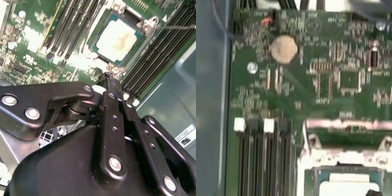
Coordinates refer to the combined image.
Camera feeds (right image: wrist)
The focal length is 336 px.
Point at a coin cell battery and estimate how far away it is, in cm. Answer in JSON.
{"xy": [283, 48], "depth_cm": 24.6}
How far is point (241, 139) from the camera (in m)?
0.244
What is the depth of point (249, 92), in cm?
25.0
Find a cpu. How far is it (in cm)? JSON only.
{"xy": [339, 189], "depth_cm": 24.0}
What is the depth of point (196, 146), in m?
0.201
